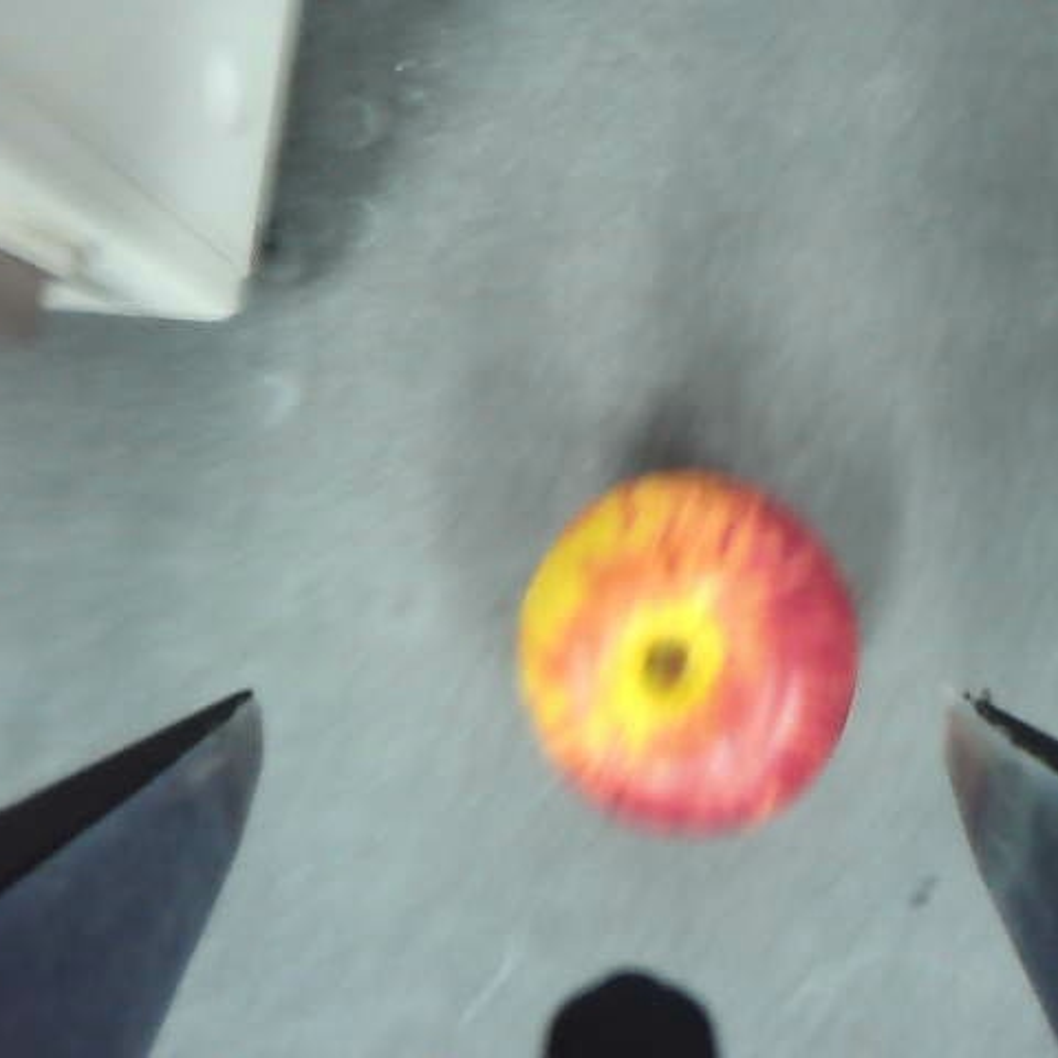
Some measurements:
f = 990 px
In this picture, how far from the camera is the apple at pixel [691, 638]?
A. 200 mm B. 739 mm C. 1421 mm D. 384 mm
A

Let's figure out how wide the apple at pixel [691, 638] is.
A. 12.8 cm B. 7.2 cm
B

